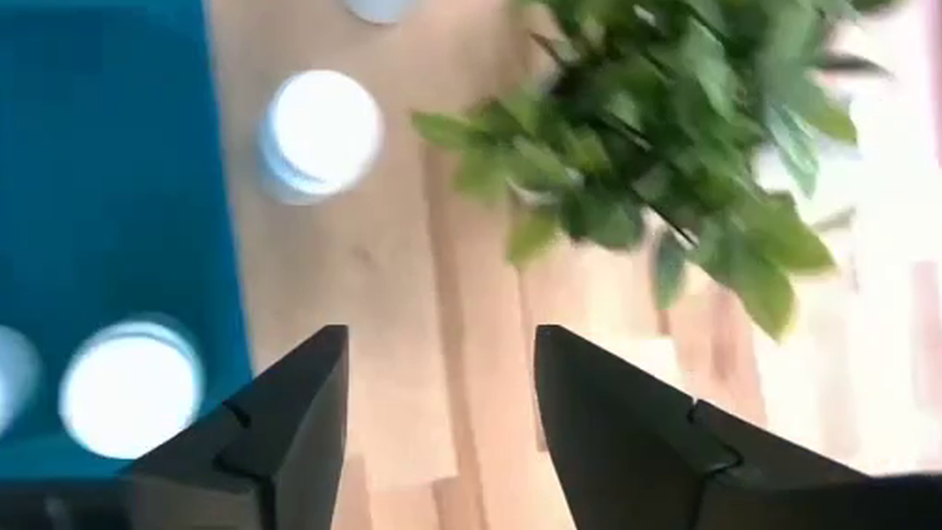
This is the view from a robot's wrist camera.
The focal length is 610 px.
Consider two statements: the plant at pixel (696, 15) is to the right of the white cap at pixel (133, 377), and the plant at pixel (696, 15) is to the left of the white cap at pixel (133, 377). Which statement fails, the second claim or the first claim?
The second claim

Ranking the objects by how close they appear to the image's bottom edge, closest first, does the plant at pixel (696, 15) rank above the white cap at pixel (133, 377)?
No

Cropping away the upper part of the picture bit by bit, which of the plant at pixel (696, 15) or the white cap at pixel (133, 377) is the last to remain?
The white cap

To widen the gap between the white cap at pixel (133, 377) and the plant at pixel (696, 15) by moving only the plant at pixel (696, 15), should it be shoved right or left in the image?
Right

